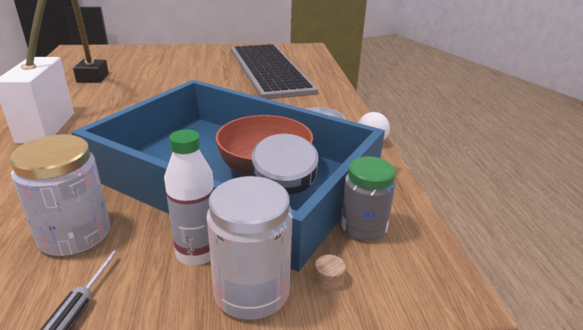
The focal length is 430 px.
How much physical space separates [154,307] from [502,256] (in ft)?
5.306

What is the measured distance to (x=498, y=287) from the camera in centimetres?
157.6

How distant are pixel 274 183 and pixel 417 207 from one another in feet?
0.906

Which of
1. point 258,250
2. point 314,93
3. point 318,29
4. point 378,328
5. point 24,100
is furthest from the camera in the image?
point 318,29

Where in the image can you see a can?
(286, 161)

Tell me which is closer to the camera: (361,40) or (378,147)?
(378,147)

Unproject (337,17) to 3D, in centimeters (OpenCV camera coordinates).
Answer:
(26.3, -83.6, 244.7)

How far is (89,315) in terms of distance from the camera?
0.442 m

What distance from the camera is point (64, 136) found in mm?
507

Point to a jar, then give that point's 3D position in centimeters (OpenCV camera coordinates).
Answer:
(60,194), at (-24.9, 3.1, 46.5)

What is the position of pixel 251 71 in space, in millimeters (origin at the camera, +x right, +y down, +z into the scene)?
(-97, -225, 1037)

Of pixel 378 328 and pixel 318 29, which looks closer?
pixel 378 328

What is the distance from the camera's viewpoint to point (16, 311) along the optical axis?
44.3cm

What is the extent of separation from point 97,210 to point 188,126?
321 millimetres

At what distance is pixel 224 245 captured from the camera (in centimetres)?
39.1

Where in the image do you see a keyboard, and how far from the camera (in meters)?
(272,72), 1.032 meters

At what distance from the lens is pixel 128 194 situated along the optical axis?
616 millimetres

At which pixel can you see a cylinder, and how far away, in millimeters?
[329, 272], 472 millimeters

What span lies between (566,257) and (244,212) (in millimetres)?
1786

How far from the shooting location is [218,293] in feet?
1.428

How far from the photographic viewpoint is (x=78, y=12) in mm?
836
